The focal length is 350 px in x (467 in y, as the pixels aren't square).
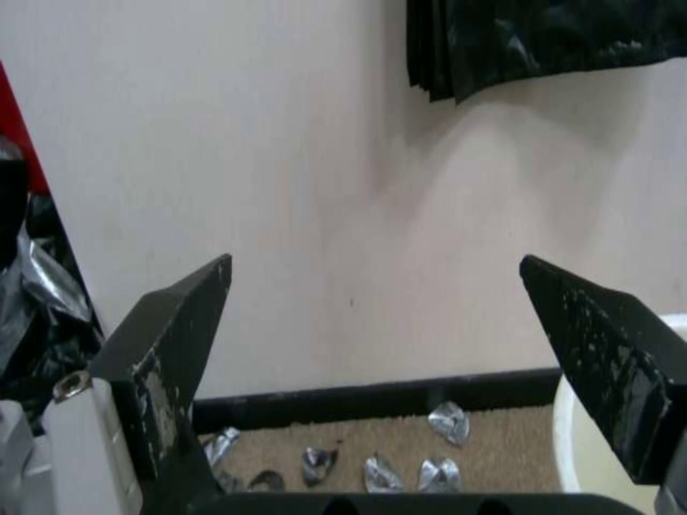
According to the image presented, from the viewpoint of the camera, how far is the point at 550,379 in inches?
21.27

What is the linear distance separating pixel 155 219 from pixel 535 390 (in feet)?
1.915

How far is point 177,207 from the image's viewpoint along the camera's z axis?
1.449 feet

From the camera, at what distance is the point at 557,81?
1.284 feet

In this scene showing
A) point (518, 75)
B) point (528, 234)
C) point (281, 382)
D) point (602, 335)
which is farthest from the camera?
point (281, 382)

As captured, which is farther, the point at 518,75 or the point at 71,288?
the point at 71,288

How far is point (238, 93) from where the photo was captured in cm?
39.3

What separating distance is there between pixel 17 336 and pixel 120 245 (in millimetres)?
143

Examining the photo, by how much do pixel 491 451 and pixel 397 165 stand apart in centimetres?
34.4

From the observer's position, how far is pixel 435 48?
317mm

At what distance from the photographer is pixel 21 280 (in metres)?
0.439

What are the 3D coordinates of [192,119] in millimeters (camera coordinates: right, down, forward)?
(-176, -123, 403)

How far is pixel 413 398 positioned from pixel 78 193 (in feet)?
1.681

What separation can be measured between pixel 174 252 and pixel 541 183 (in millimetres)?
476

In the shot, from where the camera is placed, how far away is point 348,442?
537mm

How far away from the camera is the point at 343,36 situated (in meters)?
0.373

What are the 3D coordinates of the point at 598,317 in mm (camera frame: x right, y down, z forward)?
(64, 11, 87)

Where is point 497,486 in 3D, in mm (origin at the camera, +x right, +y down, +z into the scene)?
(208, 232, 478)

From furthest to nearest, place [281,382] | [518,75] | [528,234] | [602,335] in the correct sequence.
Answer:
[281,382] > [528,234] > [518,75] > [602,335]

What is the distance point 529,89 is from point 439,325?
0.256 metres

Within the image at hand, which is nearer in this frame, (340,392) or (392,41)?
(392,41)

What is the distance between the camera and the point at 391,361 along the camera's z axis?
53.3 cm
